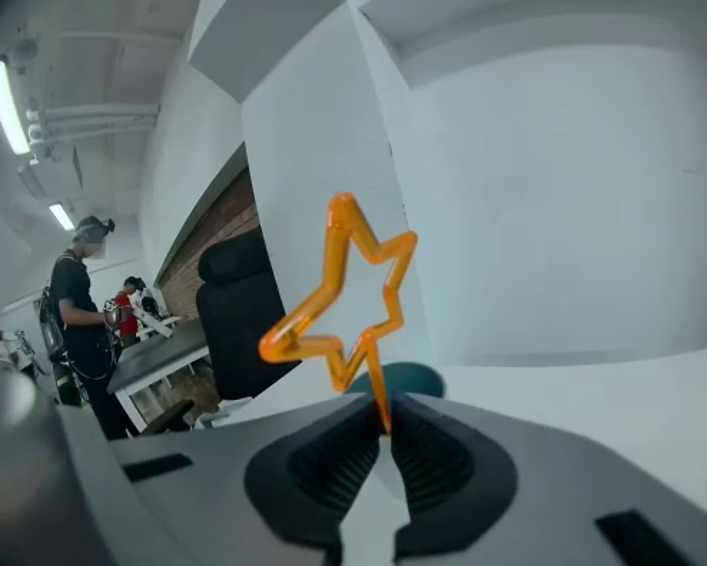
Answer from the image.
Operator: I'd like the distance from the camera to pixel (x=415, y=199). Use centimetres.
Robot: 33.7 cm.
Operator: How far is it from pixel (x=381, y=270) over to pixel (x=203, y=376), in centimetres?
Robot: Around 289.4 cm, point to point.
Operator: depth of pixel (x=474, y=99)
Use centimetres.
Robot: Maybe 31.9 cm.
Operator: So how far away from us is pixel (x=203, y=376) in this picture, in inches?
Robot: Somewhere near 89.4 in.
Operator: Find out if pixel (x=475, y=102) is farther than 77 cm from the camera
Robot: No.
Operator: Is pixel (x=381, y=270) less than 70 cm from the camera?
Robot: Yes.
